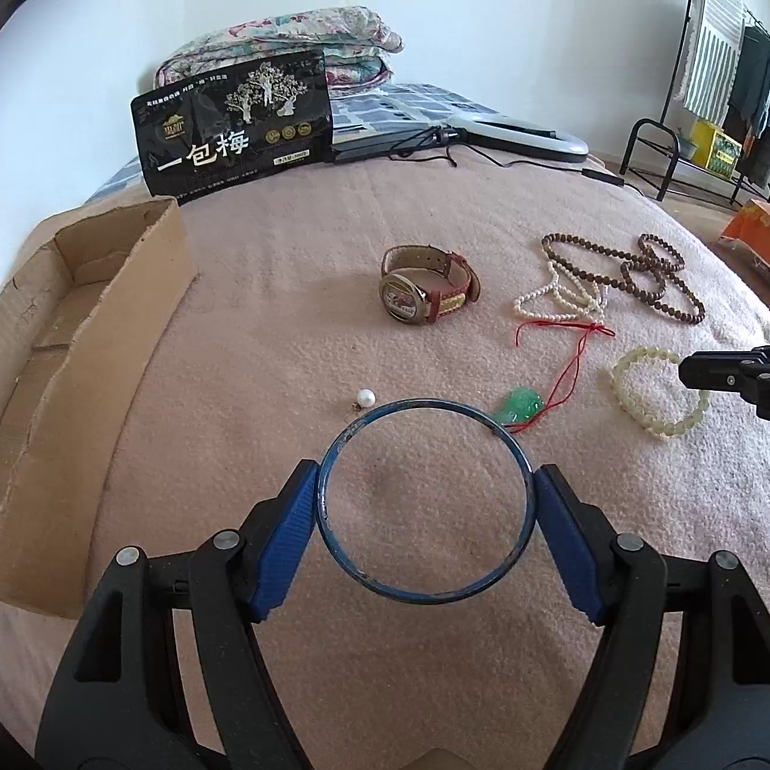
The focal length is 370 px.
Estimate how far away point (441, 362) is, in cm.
19.1
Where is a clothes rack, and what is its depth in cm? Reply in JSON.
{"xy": [672, 153], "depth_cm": 124.9}
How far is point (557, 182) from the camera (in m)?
0.398
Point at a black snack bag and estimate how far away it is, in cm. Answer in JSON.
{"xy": [234, 124], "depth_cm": 30.1}
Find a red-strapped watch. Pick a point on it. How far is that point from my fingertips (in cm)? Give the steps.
Where the fingertips would meet: at (424, 468), depth ≈ 13.1 cm
Red-strapped watch: at (406, 300), depth ≈ 20.4 cm
Ahead = object depth − fingertip depth = 20.4 − 13.1 = 7.3 cm
Right of the fingertips ≈ -1.1 cm
Down from the fingertips ≈ -7.6 cm
Total distance = √(ahead² + right² + down²) = √(7.3² + (-1.1)² + (-7.6)²) = 10.6 cm
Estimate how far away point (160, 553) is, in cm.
11.3
